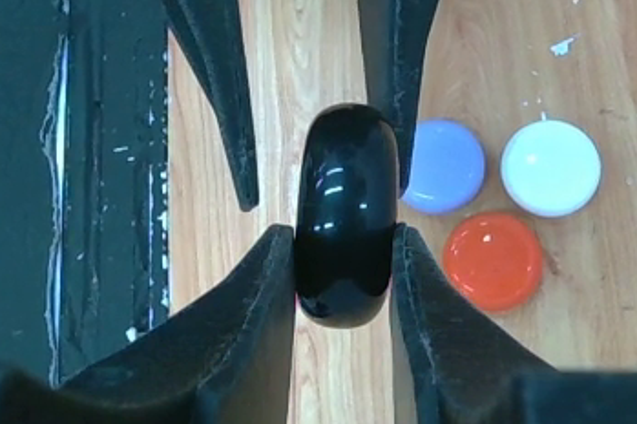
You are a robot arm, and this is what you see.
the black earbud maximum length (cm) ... 4.6
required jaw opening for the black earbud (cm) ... 1.9
